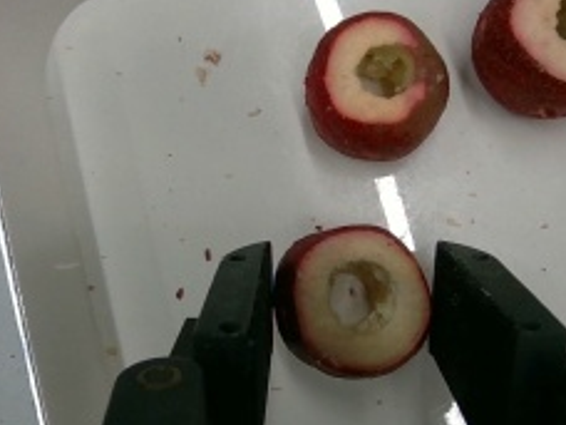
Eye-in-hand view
Is the red cored fruit slice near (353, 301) too wide to fit between the fingers when they open to 1.9 inches?

No.

For the red cored fruit slice to end up at the white tray near (160, 162), does it shift right or left?

Left.

Regarding the picture, is the red cored fruit slice down or up from the white tray near (160, 162)?

Down.

